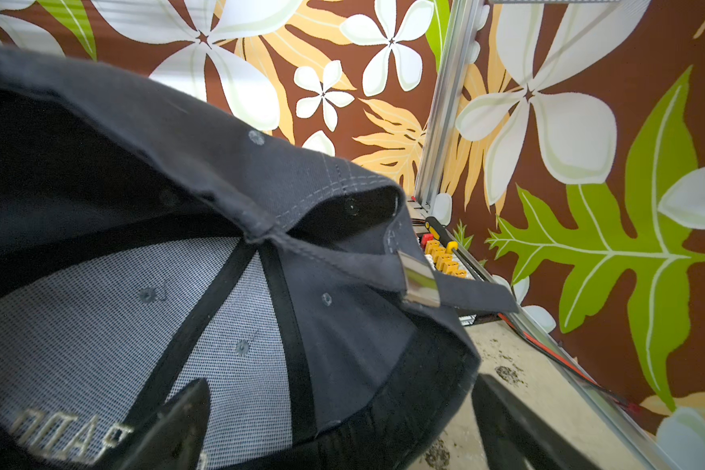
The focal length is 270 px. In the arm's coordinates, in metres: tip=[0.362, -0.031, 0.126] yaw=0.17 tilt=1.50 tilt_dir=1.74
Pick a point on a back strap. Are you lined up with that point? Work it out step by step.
Back strap: at (356, 266)
Where the gripper would land if lowered straight down: (335, 467)
Gap right in the image ≈ 0.003 m
Gap up in the image ≈ 0.017 m
Image right, in the arm's axes = (cos(yaw), sin(yaw)) = (cos(0.17), sin(0.17)) = (0.986, 0.169)
Image up, in the arm's axes = (-sin(yaw), cos(yaw)) = (-0.169, 0.986)
Move = gap right × image right + gap up × image up = 0.003 × (0.986, 0.169) + 0.017 × (-0.169, 0.986) = (0.000, 0.017) m
Target = tip + move = (0.362, -0.031) + (0.000, 0.017) = (0.362, -0.014) m
Length of the move = √(0.000² + 0.017²) = 0.017 m
Lined up (within 0.02 m)? 0.017 < 0.02, so yes
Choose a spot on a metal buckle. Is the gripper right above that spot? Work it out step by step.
Metal buckle: at (419, 283)
Where the gripper would land if lowered straight down: (335, 467)
Gap right in the image ≈ 0.028 m
Gap up in the image ≈ 0.025 m
Image right, in the arm's axes = (cos(yaw), sin(yaw)) = (cos(0.17), sin(0.17)) = (0.986, 0.169)
Image up, in the arm's axes = (-sin(yaw), cos(yaw)) = (-0.169, 0.986)
Move = gap right × image right + gap up × image up = 0.028 × (0.986, 0.169) + 0.025 × (-0.169, 0.986) = (0.023, 0.029) m
Target = tip + move = (0.362, -0.031) + (0.023, 0.029) = (0.385, -0.002) m
Length of the move = √(0.023² + 0.029²) = 0.037 m
Lined up (within 0.02 m)? 0.037 ≥ 0.02, so no
